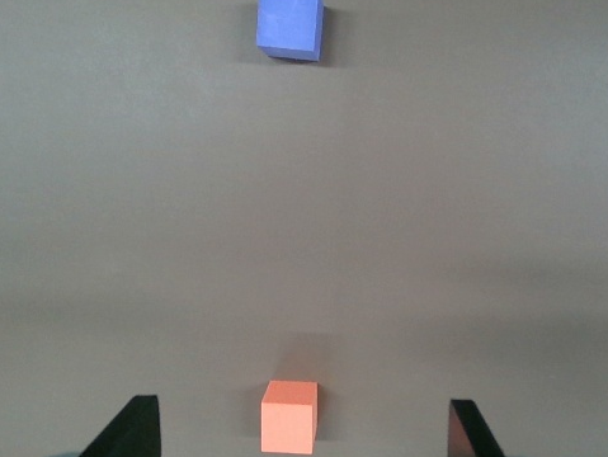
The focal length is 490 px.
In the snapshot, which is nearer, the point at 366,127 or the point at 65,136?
the point at 366,127

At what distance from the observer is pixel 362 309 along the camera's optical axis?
23.55 inches

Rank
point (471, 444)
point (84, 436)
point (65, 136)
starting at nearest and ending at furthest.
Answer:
1. point (471, 444)
2. point (65, 136)
3. point (84, 436)

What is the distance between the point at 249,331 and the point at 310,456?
18.7cm

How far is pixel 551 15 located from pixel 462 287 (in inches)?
12.67

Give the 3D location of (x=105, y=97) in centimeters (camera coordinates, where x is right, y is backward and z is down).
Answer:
(-23.0, -58.9, -15.3)

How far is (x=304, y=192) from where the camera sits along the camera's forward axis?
1.909 feet

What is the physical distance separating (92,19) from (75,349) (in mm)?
404

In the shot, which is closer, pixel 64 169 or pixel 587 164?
pixel 587 164

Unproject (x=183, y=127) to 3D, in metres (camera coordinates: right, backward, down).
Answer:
(-0.140, -0.585, -0.118)

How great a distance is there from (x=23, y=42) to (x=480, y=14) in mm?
522

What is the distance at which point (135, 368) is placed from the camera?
646mm

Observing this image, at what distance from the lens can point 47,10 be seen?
0.58m

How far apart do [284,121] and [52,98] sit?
275 mm

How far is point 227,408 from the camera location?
64.1 centimetres

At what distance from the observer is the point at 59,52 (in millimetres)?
586

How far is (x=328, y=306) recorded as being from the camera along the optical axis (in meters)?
0.60

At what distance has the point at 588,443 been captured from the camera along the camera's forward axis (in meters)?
0.59

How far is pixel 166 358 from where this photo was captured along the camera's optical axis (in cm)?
63.8

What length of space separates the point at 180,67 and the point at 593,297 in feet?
1.83

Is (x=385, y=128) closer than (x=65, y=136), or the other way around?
(x=385, y=128)

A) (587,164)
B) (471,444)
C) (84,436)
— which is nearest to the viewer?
(471,444)

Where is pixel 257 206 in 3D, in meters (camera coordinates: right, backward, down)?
(-0.055, -0.591, -0.026)
